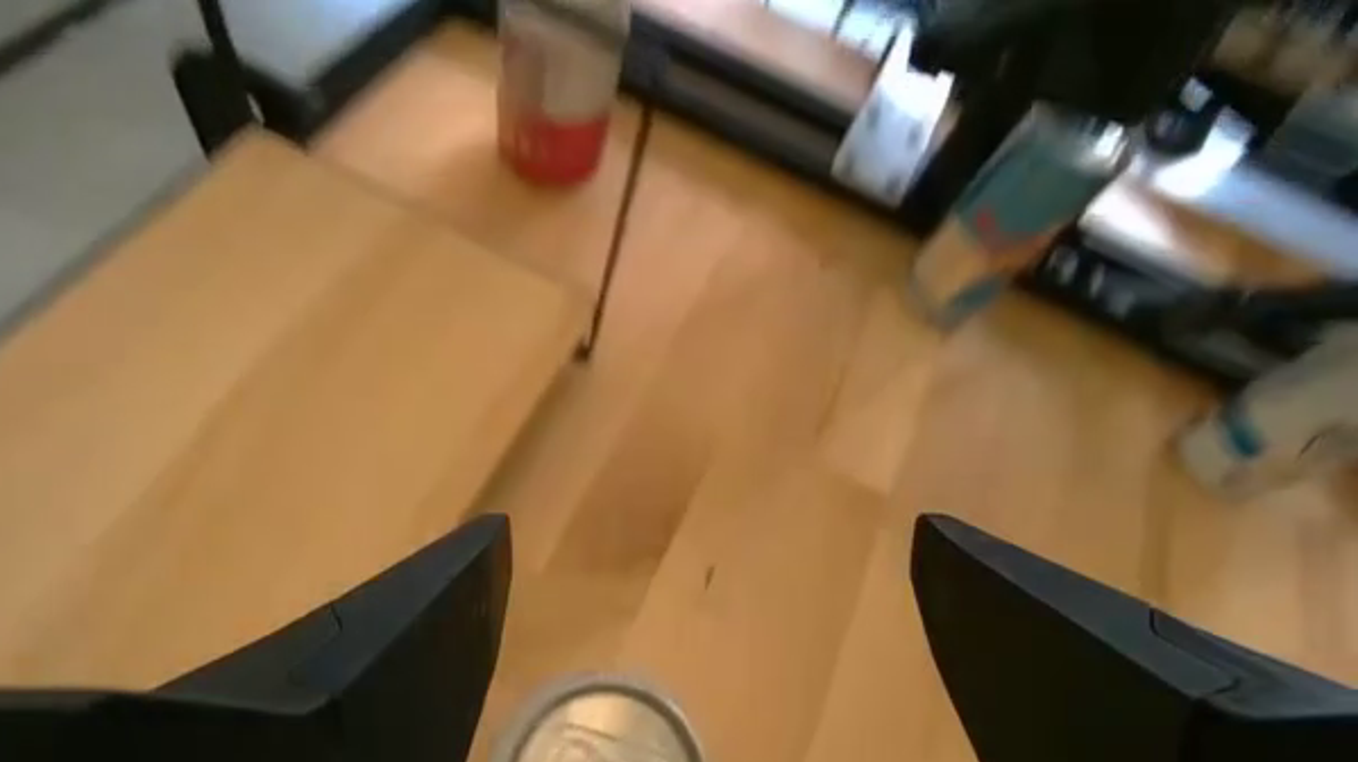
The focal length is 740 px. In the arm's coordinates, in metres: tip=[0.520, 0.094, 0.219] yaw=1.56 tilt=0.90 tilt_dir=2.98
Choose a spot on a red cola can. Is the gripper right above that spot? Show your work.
Red cola can: pixel (570, 41)
Where the gripper would land: (560, 740)
Error right in the image ~ -0.024 m
Error up in the image ~ 0.300 m
Image right, in the arm's axes = (cos(yaw), sin(yaw)) = (cos(1.56), sin(1.56)) = (0.011, 1.000)
Image up, in the arm's axes = (-sin(yaw), cos(yaw)) = (-1.000, 0.011)
Move = error right * image right + error up * image up = -0.024 * (0.011, 1.000) + 0.300 * (-1.000, 0.011) = (-0.300, -0.021) m
New position = tip + move = (0.520, 0.094) + (-0.300, -0.021) = (0.220, 0.073) m
Length of the move = sqrt((-0.300)**2 + (-0.021)**2) = 0.301 m
Lined up (within 0.02 m)? 0.301 >= 0.02, so no
